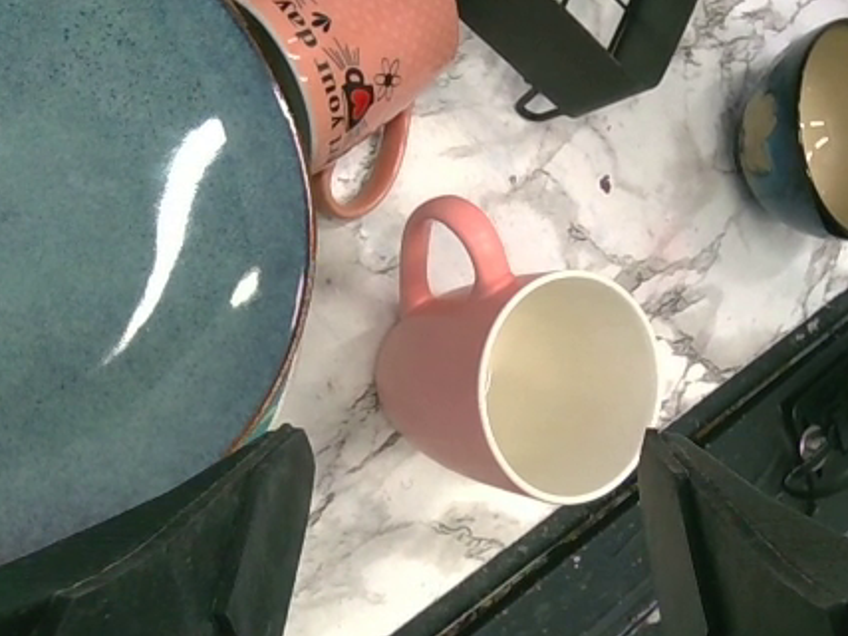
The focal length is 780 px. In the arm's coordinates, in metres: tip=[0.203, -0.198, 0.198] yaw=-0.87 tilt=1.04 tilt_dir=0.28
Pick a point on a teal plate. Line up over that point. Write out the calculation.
Teal plate: pixel (90, 217)
Going straight down, the gripper lands at: (214, 413)
Gap right in the picture ≈ -0.050 m
Gap up in the picture ≈ 0.063 m
Picture right, in the arm's axes = (cos(yaw), sin(yaw)) = (cos(-0.87), sin(-0.87)) = (0.645, -0.764)
Picture up, in the arm's axes = (-sin(yaw), cos(yaw)) = (0.764, 0.645)
Move = gap right × picture right + gap up × picture up = -0.050 × (0.645, -0.764) + 0.063 × (0.764, 0.645) = (0.016, 0.079) m
Goal = tip + move = (0.203, -0.198) + (0.016, 0.079) = (0.219, -0.119) m
Length of the move = √(0.016² + 0.079²) = 0.081 m
Lined up to begin with (within 0.02 m)? 0.081 ≥ 0.02, so no
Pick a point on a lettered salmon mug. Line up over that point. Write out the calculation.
Lettered salmon mug: pixel (354, 32)
Going straight down, the gripper lands at: (214, 413)
Gap right in the picture ≈ 0.024 m
Gap up in the picture ≈ 0.129 m
Picture right, in the arm's axes = (cos(yaw), sin(yaw)) = (cos(-0.87), sin(-0.87)) = (0.645, -0.764)
Picture up, in the arm's axes = (-sin(yaw), cos(yaw)) = (0.764, 0.645)
Move = gap right × picture right + gap up × picture up = 0.024 × (0.645, -0.764) + 0.129 × (0.764, 0.645) = (0.114, 0.065) m
Goal = tip + move = (0.203, -0.198) + (0.114, 0.065) = (0.317, -0.133) m
Length of the move = √(0.114² + 0.065²) = 0.131 m
Lined up to begin with (within 0.02 m)? 0.131 ≥ 0.02, so no
